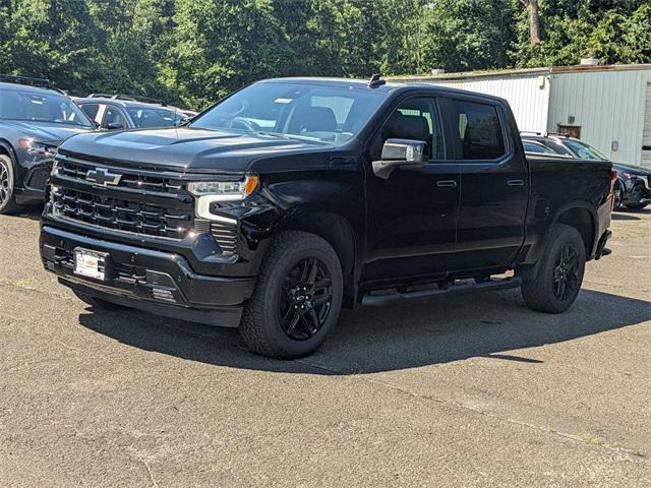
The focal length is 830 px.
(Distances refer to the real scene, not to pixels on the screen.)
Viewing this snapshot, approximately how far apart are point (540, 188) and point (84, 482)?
5216mm

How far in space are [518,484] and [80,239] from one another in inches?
126

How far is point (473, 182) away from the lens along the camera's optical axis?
22.2 ft

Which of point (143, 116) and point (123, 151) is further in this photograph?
point (143, 116)

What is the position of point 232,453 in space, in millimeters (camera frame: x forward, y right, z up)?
(3895, -437, -987)

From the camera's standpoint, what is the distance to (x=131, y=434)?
4023 mm

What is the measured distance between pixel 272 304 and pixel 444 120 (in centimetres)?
240

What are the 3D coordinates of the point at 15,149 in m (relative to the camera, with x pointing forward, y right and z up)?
(10.31, -3.85, 1.17)

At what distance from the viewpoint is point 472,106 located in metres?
7.11

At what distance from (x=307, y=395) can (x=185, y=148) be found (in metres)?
1.77

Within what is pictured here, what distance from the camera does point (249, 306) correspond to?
5246mm

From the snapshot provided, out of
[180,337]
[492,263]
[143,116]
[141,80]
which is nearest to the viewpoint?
[180,337]

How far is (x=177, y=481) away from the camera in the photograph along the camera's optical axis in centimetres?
356

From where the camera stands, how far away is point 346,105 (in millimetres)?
6312

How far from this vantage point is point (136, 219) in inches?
208

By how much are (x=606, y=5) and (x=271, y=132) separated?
3805 cm

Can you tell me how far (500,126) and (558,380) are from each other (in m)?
2.63

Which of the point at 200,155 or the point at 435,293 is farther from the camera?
the point at 435,293

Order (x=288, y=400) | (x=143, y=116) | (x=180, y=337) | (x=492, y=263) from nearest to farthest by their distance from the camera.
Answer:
(x=288, y=400) → (x=180, y=337) → (x=492, y=263) → (x=143, y=116)

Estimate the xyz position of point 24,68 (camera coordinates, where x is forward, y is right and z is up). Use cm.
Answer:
(4300, -1559, 910)

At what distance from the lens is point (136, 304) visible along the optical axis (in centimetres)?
531

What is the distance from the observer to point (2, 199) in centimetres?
1070

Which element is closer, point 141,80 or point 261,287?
point 261,287
